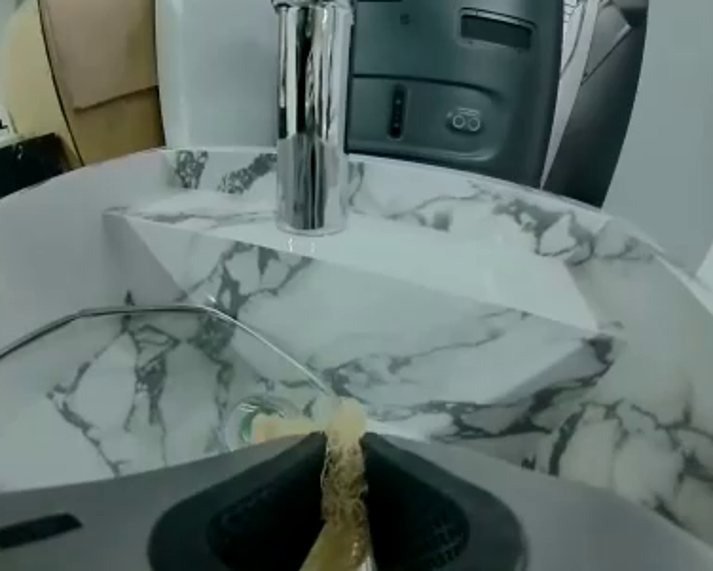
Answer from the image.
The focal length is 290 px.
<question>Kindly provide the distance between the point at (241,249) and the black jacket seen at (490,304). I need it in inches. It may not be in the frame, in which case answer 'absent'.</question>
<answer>absent</answer>
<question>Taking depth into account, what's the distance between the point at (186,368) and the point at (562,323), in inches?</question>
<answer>11.0</answer>
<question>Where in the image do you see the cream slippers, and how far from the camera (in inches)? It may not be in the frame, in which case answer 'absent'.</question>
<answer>absent</answer>
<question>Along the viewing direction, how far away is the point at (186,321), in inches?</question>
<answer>9.2</answer>
